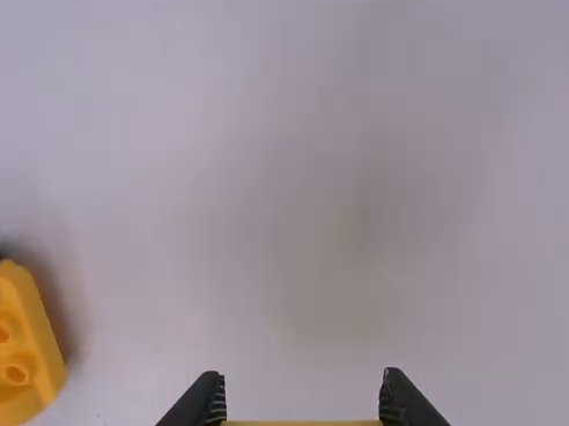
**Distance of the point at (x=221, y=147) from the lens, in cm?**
14.5

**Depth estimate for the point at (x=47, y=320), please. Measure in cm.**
15.9

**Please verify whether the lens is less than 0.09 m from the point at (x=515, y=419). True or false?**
False.

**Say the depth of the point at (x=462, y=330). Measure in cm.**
16.1

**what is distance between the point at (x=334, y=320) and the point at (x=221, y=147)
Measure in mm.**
73

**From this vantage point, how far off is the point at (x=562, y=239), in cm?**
14.7

